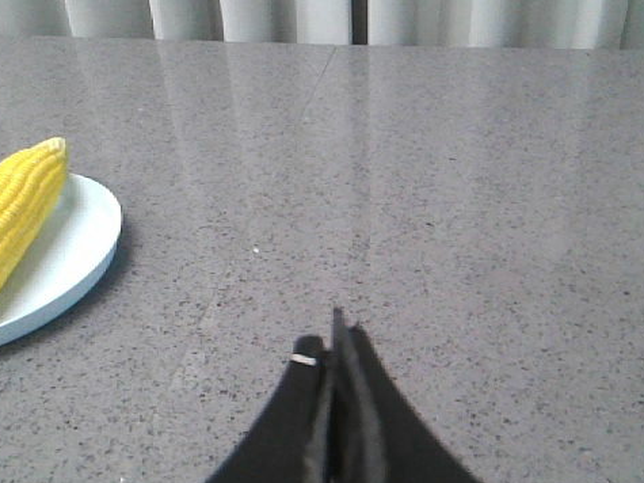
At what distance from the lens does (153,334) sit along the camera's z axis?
1.225 ft

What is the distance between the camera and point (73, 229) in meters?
0.451

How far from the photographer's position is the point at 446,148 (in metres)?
0.539

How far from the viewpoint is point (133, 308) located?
39.1cm

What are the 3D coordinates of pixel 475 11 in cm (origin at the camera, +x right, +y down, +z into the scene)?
(16.9, -25.4, 72.6)

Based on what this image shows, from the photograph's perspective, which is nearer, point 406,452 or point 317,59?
point 406,452

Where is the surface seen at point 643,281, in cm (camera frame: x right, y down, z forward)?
(18.7, 2.3, 39.4)

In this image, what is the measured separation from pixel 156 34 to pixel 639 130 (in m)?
0.550

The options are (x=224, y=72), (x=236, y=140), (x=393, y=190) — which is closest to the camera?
(x=393, y=190)

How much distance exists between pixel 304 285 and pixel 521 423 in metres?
0.146

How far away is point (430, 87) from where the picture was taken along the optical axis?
64.2 cm

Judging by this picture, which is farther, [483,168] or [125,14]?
[125,14]

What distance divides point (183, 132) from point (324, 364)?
508mm

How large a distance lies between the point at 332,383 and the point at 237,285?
1.029ft

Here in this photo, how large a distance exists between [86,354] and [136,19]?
57.2 centimetres

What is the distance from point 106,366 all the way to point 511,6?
0.584 m

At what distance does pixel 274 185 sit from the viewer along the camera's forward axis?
0.500m

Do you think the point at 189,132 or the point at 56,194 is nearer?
the point at 56,194

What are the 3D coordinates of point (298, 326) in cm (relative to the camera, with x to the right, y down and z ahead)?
(-1.3, 4.7, 37.4)

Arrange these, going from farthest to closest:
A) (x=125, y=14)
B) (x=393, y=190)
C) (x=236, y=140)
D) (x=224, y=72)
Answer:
(x=125, y=14)
(x=224, y=72)
(x=236, y=140)
(x=393, y=190)

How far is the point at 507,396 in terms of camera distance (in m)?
0.328

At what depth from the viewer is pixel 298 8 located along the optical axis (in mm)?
770

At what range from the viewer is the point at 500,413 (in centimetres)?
32.1
